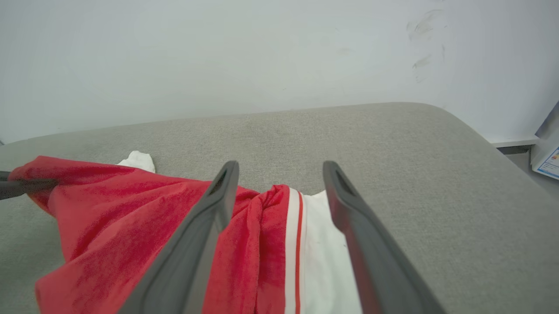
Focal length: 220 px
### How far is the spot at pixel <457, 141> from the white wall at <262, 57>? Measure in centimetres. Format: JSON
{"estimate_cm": 45.6}

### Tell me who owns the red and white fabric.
Can't tell from the photo.

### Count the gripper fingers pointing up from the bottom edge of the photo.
There are two gripper fingers.

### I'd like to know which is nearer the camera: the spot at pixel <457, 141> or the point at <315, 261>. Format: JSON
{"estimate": "point at <315, 261>"}

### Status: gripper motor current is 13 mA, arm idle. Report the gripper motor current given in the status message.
13 mA.

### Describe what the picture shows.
A piece of red and white fabric lies on a grey surface in front of a white wall, with two dark gripper fingers in the foreground.

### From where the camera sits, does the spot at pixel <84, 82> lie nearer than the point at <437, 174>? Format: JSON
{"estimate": false}

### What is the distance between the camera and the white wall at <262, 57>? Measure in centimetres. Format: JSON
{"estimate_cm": 55.1}

